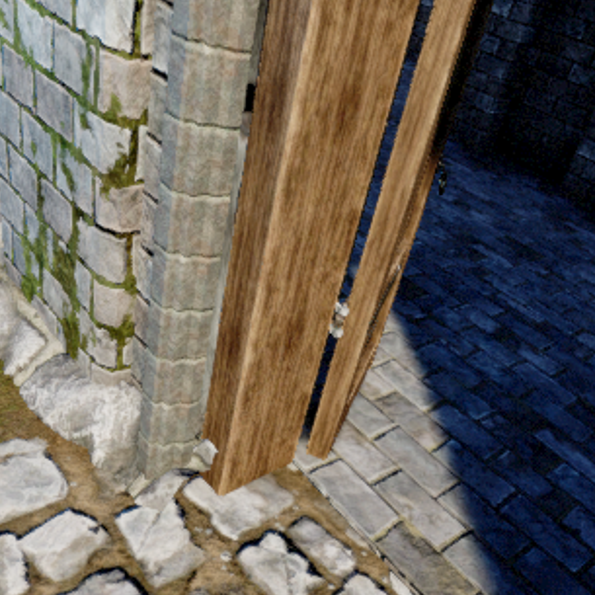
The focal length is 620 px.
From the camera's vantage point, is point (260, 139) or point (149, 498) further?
point (149, 498)

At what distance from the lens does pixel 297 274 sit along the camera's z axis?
1896 millimetres

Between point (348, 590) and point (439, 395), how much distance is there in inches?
48.6

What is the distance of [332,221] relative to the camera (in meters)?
1.87

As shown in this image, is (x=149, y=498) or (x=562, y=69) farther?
(x=562, y=69)

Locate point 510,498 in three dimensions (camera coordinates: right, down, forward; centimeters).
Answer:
(90, 85, 251)

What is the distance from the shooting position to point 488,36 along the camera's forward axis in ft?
22.1

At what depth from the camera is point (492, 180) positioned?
629 centimetres

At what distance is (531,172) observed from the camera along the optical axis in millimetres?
6870

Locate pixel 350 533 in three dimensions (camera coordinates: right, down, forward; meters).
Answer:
(0.20, 0.87, 2.24)

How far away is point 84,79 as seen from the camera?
1962mm

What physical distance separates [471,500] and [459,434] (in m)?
0.40

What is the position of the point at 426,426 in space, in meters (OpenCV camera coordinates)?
(0.60, 0.60, 2.80)

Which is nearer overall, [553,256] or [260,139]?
[260,139]

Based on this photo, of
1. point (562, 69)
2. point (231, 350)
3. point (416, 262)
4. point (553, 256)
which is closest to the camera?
point (231, 350)

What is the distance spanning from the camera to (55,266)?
8.15ft

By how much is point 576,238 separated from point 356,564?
421cm

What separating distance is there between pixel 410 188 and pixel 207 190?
2.01 ft

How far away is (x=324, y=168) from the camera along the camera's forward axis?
1736mm

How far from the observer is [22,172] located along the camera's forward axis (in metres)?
2.53

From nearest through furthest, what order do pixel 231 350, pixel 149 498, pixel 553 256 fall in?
pixel 231 350 < pixel 149 498 < pixel 553 256

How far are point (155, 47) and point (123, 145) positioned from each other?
29 centimetres

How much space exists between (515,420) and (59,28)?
248 centimetres
